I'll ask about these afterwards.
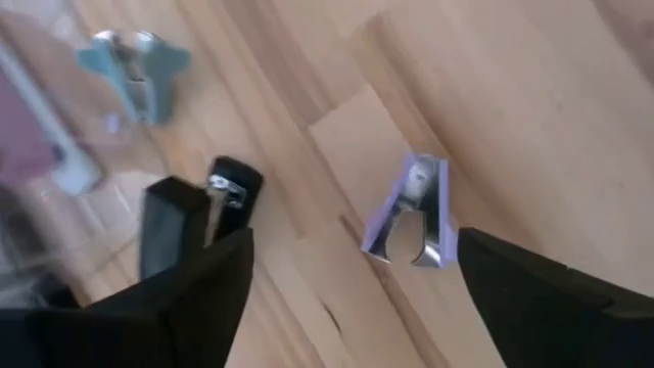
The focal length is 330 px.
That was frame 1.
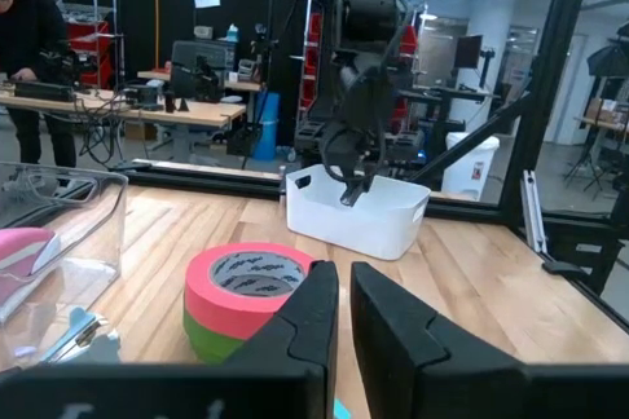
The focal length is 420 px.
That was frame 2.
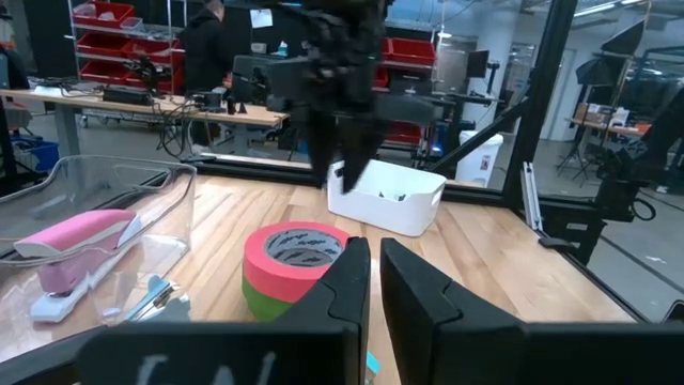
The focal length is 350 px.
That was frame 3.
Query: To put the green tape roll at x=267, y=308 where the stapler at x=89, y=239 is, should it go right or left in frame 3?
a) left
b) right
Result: a) left
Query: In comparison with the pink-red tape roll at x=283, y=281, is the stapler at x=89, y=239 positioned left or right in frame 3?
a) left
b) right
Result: a) left
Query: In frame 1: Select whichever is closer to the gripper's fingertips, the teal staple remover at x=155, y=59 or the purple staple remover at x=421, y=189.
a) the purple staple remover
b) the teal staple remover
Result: a) the purple staple remover
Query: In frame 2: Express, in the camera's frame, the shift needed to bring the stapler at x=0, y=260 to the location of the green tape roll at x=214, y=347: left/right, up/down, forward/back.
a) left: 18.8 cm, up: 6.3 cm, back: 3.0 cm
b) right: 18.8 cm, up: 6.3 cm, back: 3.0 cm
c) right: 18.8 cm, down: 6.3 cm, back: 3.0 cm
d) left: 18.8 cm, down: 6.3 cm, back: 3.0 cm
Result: c) right: 18.8 cm, down: 6.3 cm, back: 3.0 cm
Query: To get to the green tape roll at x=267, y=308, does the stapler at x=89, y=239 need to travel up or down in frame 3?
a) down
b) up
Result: a) down
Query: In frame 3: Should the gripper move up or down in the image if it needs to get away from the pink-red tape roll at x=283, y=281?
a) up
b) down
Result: a) up
